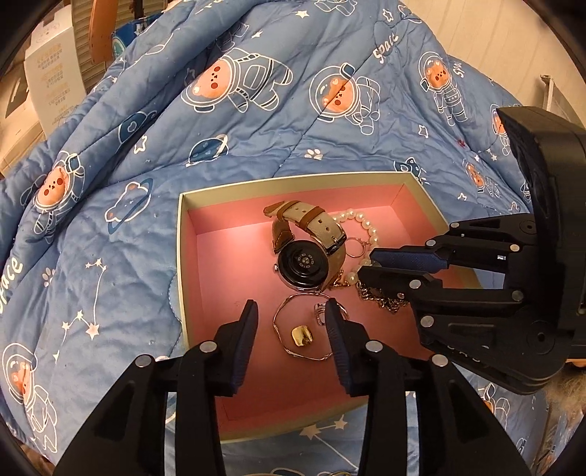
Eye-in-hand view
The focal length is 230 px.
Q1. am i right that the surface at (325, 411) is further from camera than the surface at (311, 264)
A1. No

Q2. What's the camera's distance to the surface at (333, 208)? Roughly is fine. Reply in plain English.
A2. Depth: 20 cm.

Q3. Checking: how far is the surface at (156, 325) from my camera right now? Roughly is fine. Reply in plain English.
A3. Close to 13 cm.

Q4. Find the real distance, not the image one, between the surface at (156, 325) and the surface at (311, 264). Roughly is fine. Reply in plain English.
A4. Just about 12 cm.

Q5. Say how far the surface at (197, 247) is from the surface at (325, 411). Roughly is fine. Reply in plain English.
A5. 15 cm or so.

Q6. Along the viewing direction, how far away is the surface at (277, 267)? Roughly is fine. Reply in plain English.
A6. 16 cm.

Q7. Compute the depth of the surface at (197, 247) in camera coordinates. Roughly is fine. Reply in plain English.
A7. That's 17 cm.

